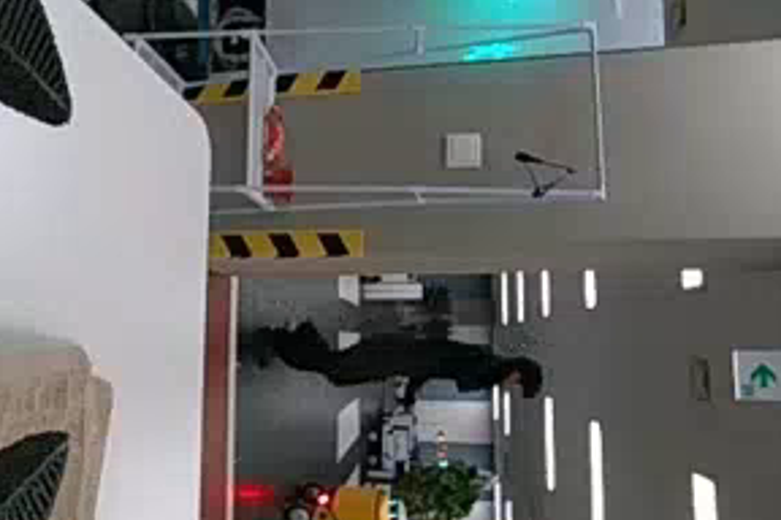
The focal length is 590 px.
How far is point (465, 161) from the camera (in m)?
2.119
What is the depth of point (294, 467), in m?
4.696
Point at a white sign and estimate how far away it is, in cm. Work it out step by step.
Position in the image: (763, 366)
Edges: (764, 350), (764, 399)
Span in the image = 399 - 350 = 49 px
Actual span ~ 22.2 cm
Depth = focal length * actual span / span in the image = 590 * 22.2 / 49 = 267.3 cm
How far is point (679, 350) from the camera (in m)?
4.003
